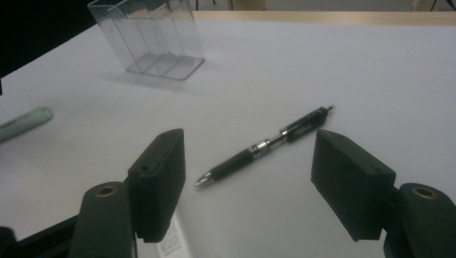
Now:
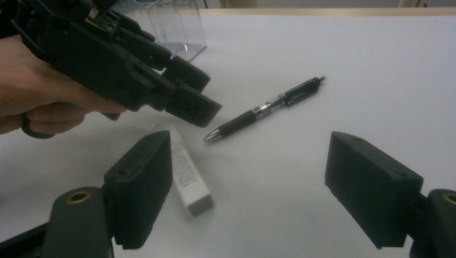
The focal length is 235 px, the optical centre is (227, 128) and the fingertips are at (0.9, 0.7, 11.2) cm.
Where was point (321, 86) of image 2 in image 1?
[328, 117]
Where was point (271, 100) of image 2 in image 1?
[271, 136]
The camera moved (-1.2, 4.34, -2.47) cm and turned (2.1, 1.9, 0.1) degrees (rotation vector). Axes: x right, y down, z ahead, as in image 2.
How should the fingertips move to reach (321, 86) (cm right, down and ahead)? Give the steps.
Same point in image 1: (328, 117)
Lens distortion: small
Without the rotation = (328, 117) rotated by (-2.1, -1.9, -0.1) degrees = (319, 126)
Parallax in y = 126 - 86 = 40 px
Pixels from centre = 126 - 128 = -2 px
Depth = (focal length × move down - pixels from centre × move ahead) / parallax = (235 × 4.34 - (-2) × (-2.47)) / 40 = (1019.9 - 4.94) / 40 = 1014.96 / 40 = 25.4 cm
Right of the camera = (x - centre x) × depth / focal length = (321 - 227) × 25.4 / 235 = 10.2 cm
Down from the camera = (y - centre y) × depth / focal length = (86 - 128) × 25.4 / 235 = -4.5 cm
Offset = (right, down, depth) - fingertips = (10.2, -4.5, 25.4) - (0.9, 0.7, 11.2) = (9.3, -5.2, 14.2) cm
Is that point where the fingertips would close? no
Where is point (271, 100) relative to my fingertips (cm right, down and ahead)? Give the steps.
Same point in image 1: (271, 136)
Lens distortion: small
Without the rotation = (271, 136) rotated by (-2.1, -1.9, -0.1) degrees = (263, 144)
Parallax in y = 144 - 100 = 44 px
Pixels from centre = 144 - 128 = 16 px
Depth = (focal length × move down - pixels from centre × move ahead) / parallax = (235 × 4.34 - 16 × (-2.47)) / 44 = (1019.9 - (-39.52)) / 44 = 1059.42 / 44 = 24.1 cm
Right of the camera = (x - centre x) × depth / focal length = (271 - 227) × 24.1 / 235 = 4.5 cm
Down from the camera = (y - centre y) × depth / focal length = (100 - 128) × 24.1 / 235 = -2.9 cm
Offset = (right, down, depth) - fingertips = (4.5, -2.9, 24.1) - (0.9, 0.7, 11.2) = (3.6, -3.6, 12.9) cm
Is that point where the fingertips would close? no
